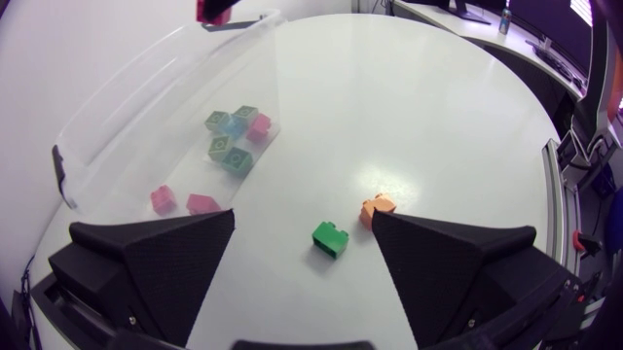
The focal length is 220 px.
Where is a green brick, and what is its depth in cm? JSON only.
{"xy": [329, 239], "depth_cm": 19.9}
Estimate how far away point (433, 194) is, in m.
0.24
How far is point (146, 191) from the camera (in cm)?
14.0
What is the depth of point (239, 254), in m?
0.23
